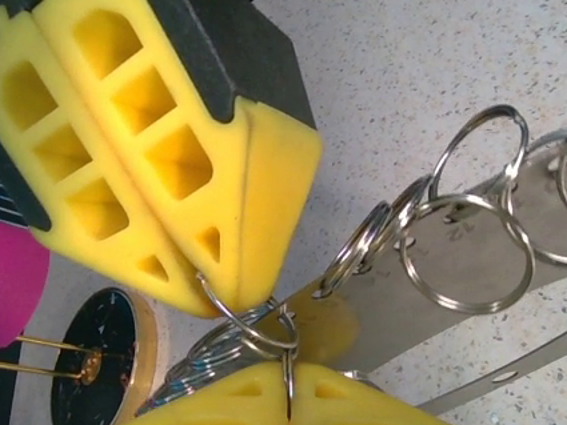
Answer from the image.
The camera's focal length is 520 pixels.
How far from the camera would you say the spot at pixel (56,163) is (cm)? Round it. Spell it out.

Ten centimetres

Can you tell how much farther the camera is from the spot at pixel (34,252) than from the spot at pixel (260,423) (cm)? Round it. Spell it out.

Twenty-eight centimetres

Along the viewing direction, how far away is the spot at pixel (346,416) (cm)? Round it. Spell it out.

Seven centimetres

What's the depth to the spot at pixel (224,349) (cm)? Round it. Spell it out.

Twelve centimetres

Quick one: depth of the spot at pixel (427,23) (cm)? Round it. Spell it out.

Thirty-eight centimetres

